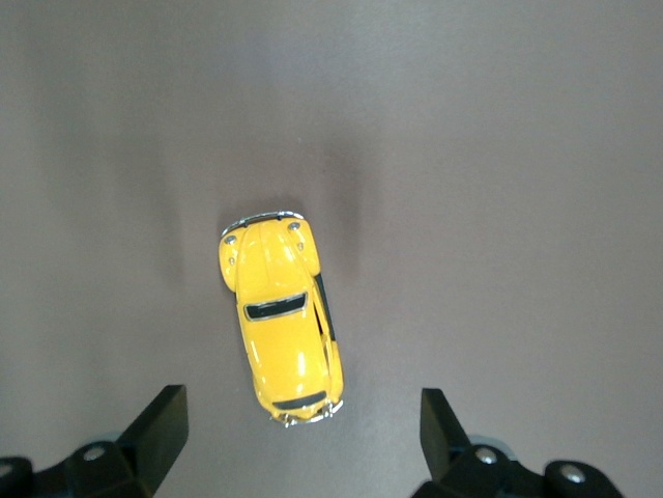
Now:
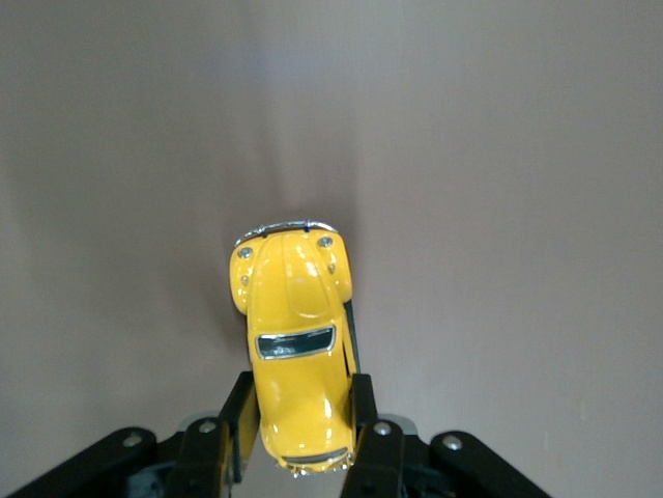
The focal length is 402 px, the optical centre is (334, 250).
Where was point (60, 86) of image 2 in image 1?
[117, 301]
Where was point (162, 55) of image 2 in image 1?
[193, 284]
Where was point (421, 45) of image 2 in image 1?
[384, 286]
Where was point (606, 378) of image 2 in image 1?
out of view
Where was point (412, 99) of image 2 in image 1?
[375, 323]
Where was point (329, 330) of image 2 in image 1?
moved
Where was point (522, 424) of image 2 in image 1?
out of view
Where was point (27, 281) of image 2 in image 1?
[74, 432]
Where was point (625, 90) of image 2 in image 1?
[534, 323]
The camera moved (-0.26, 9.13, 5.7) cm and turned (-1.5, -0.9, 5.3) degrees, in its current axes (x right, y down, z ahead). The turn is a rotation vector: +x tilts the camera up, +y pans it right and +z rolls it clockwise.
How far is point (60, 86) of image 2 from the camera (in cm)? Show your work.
In image 1: (117, 301)
Lens distortion: small
Corrected for the turn = (117, 301) rotated by (1.5, 0.9, -5.3) degrees = (131, 309)
Parallax in y = 309 - 86 = 223 px
Pixels from centre = 309 - 250 = 59 px
Depth = (focal length × move down - pixels from centre × move ahead) / parallax = (402 × 9.13 - 59 × 5.7) / 223 = (3670.26 - 336.3) / 223 = 3333.96 / 223 = 15.0 cm
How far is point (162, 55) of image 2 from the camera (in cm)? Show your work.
In image 1: (193, 284)
Lens distortion: small
Corrected for the turn = (193, 284) rotated by (1.5, 0.9, -5.3) degrees = (204, 286)
Parallax in y = 286 - 55 = 231 px
Pixels from centre = 286 - 250 = 36 px
Depth = (focal length × move down - pixels from centre × move ahead) / parallax = (402 × 9.13 - 36 × 5.7) / 231 = (3670.26 - 205.2) / 231 = 3465.06 / 231 = 15.0 cm
